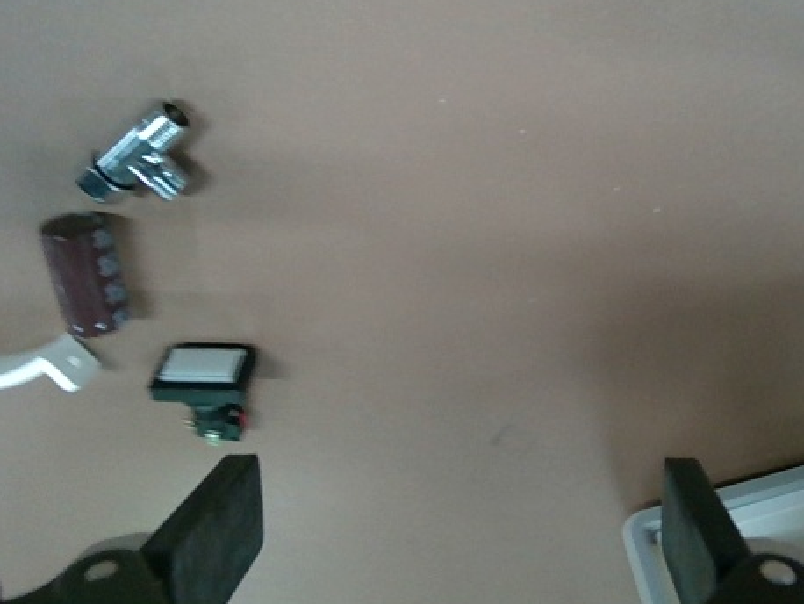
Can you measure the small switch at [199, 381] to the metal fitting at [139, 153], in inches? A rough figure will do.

5 in

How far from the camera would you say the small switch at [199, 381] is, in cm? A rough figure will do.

37 cm

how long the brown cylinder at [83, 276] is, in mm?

65 mm

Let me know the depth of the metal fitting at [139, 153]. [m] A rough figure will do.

0.32 m

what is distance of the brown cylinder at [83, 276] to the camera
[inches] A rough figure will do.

14 in

